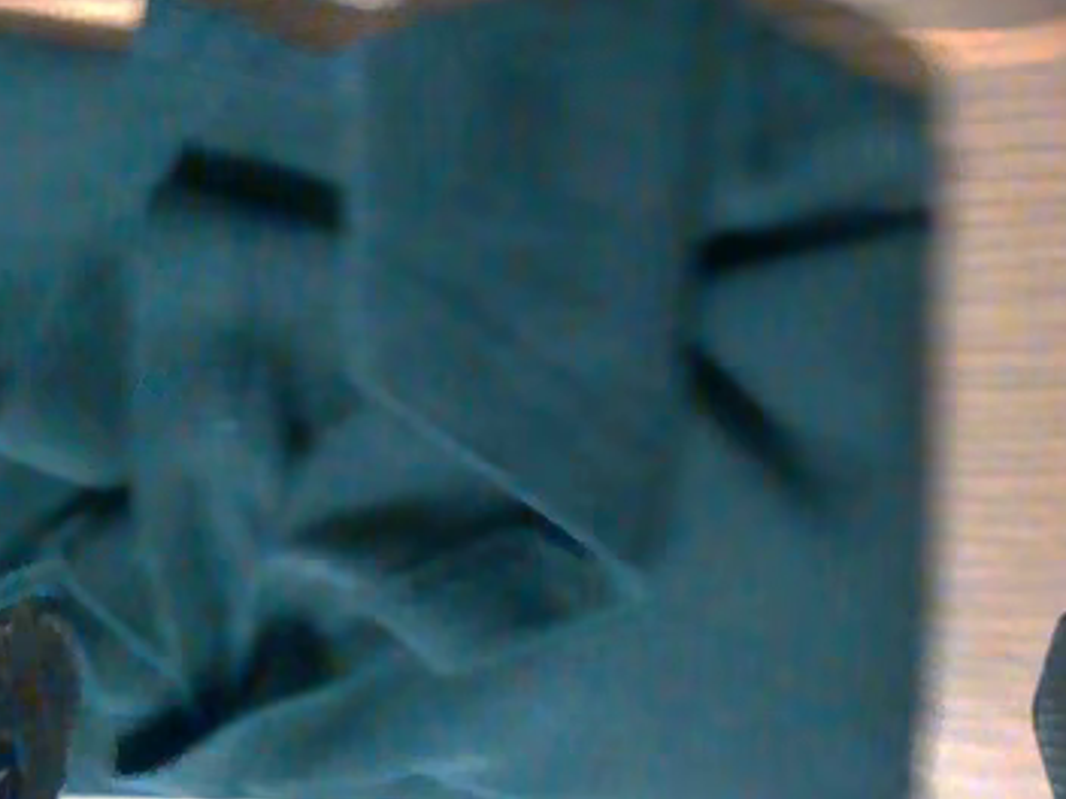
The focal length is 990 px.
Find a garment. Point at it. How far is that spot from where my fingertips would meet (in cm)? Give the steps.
Where the fingertips would meet: pixel (558, 685), depth ≈ 9.5 cm
Garment: pixel (364, 358), depth ≈ 18.3 cm
Ahead = object depth − fingertip depth = 18.3 − 9.5 = 8.8 cm
Right of the fingertips ≈ -3.6 cm
Down from the fingertips ≈ -2.9 cm
Distance = √(ahead² + right² + down²) = √(8.8² + (-3.6)² + (-2.9)²) = 9.9 cm
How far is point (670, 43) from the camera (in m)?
0.18
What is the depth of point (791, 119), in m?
0.19
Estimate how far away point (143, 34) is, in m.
0.21
